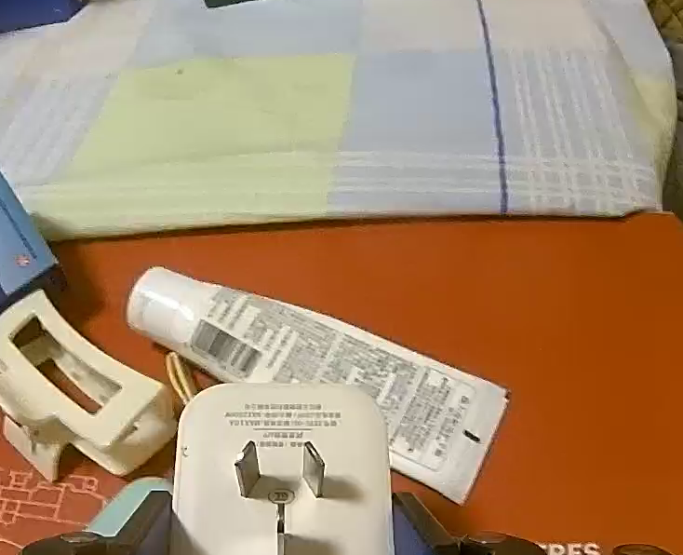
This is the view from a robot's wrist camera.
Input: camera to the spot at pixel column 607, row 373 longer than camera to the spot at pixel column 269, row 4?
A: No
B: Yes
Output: A: No
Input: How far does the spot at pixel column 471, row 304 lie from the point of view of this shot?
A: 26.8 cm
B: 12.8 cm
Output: A: 26.8 cm
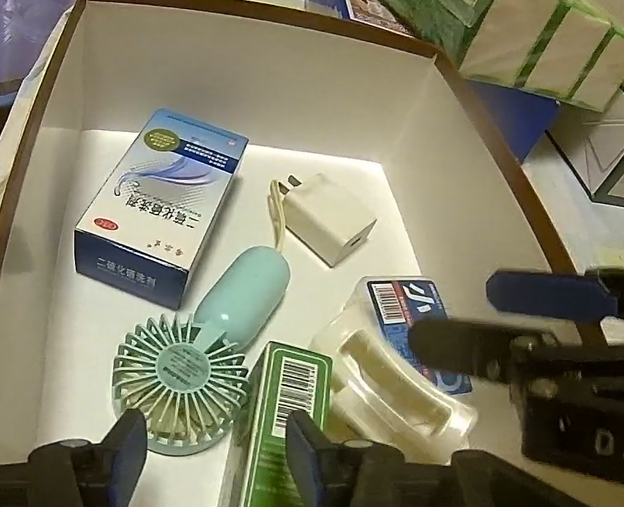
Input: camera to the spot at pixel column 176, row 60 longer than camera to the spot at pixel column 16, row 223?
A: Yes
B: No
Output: A: Yes
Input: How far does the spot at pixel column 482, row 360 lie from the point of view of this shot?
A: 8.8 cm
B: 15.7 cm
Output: B: 15.7 cm
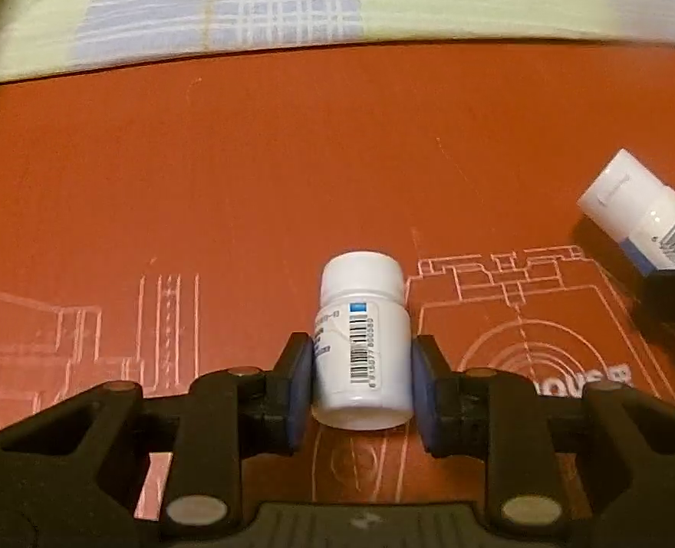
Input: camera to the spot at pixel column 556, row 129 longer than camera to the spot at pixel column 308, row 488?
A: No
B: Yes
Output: B: Yes
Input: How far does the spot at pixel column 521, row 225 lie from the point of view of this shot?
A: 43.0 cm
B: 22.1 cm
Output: B: 22.1 cm
